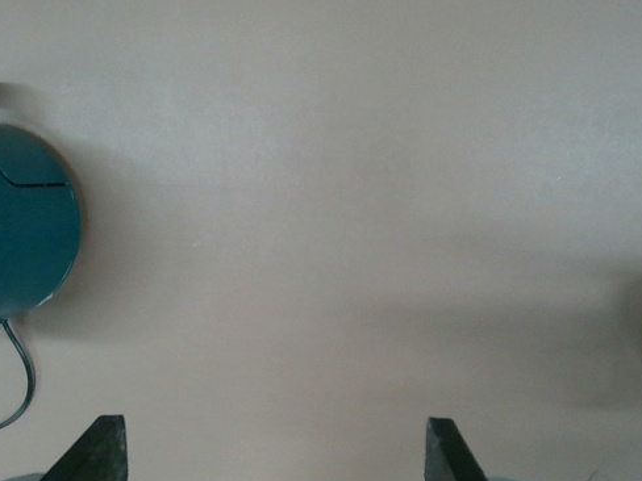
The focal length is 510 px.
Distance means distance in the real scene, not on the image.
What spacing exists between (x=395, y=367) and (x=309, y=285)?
145 millimetres

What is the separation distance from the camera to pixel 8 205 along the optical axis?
46.8 centimetres

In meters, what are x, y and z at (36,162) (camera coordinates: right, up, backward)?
(-0.310, 0.085, -0.546)

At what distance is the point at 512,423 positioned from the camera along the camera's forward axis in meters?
0.624

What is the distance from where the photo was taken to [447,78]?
583mm

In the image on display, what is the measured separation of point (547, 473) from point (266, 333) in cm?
39.4

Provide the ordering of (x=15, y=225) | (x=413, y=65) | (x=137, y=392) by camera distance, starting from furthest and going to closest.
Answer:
1. (x=137, y=392)
2. (x=413, y=65)
3. (x=15, y=225)

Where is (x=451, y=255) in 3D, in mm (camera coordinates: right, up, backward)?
(153, -18, -604)

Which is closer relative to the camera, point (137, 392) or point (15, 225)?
point (15, 225)

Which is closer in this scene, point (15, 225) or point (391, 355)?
point (15, 225)

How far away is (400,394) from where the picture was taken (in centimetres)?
62.2

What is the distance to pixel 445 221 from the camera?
0.600 meters

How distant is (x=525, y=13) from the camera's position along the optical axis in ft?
1.886

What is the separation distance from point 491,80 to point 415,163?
124 millimetres

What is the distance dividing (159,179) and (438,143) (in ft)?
1.073

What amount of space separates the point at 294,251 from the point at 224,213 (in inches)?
3.70

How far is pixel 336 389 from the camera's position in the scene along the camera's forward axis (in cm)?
62.3

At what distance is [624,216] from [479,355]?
0.232 meters

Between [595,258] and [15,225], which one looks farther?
[595,258]

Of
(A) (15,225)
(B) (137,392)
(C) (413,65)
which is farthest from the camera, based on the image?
(B) (137,392)

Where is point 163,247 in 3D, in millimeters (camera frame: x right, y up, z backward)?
(-189, -9, -607)

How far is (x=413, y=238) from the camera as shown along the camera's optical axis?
1.976 feet

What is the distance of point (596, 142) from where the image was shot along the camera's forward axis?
0.589 metres
